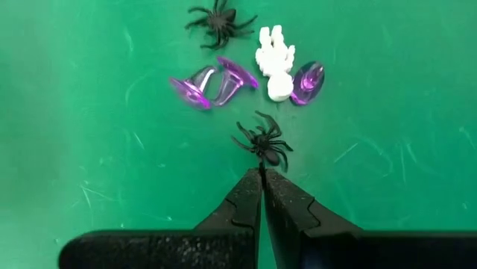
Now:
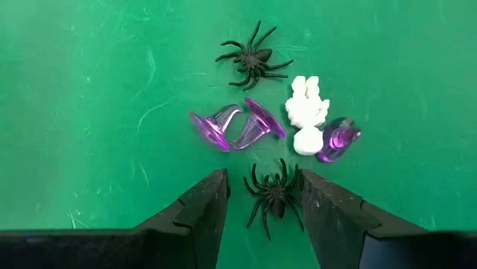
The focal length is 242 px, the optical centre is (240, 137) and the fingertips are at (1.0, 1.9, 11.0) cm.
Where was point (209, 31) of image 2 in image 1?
[176, 2]
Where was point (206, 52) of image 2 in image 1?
[176, 22]
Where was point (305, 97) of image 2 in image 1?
[271, 46]
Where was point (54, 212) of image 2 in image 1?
[67, 185]
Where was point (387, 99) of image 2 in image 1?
[350, 38]
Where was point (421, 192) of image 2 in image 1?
[393, 119]
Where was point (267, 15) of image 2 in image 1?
out of view
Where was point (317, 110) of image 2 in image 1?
[284, 57]
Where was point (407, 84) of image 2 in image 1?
[367, 20]
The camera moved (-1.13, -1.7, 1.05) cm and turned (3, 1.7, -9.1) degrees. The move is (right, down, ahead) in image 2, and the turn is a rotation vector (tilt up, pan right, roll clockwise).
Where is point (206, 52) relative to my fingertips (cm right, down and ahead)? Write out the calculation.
Match in image 1: (176, 22)
Lens distortion: small
Corrected for the turn = (176, 22) rotated by (-3, -1.7, 9.1) degrees = (188, 27)
Disparity in y = 27 - 52 = -25 px
Pixels from centre = 27 - 137 = -110 px
Depth = (focal length × move down - pixels from centre × move ahead) / disparity = (242 × (-1.7) - (-110) × 1.05) / (-25) = (-411.4 - (-115.5)) / (-25) = -295.9 / (-25) = 11.8 cm
Right of the camera = (x - centre x) × depth / focal length = (206 - 240) × 11.8 / 242 = -1.7 cm
Down from the camera = (y - centre y) × depth / focal length = (52 - 137) × 11.8 / 242 = -4.1 cm
From the fingertips = (right, down, depth) - fingertips = (-1.7, -4.1, 11.8) - (1.0, 1.9, 11.0) = (-2.7, -6.0, 0.8) cm
Between the fingers? no
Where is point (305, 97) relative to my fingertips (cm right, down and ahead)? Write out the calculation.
Match in image 1: (271, 46)
Lens distortion: small
Corrected for the turn = (271, 46) rotated by (-3, -1.7, 9.1) degrees = (276, 66)
Disparity in y = 66 - 97 = -31 px
Pixels from centre = 66 - 137 = -71 px
Depth = (focal length × move down - pixels from centre × move ahead) / disparity = (242 × (-1.7) - (-71) × 1.05) / (-31) = (-411.4 - (-74.55)) / (-31) = -336.85 / (-31) = 10.9 cm
Right of the camera = (x - centre x) × depth / focal length = (305 - 240) × 10.9 / 242 = 2.9 cm
Down from the camera = (y - centre y) × depth / focal length = (97 - 137) × 10.9 / 242 = -1.8 cm
From the fingertips = (right, down, depth) - fingertips = (2.9, -1.8, 10.9) - (1.0, 1.9, 11.0) = (1.9, -3.7, -0.1) cm
Between the fingers? no
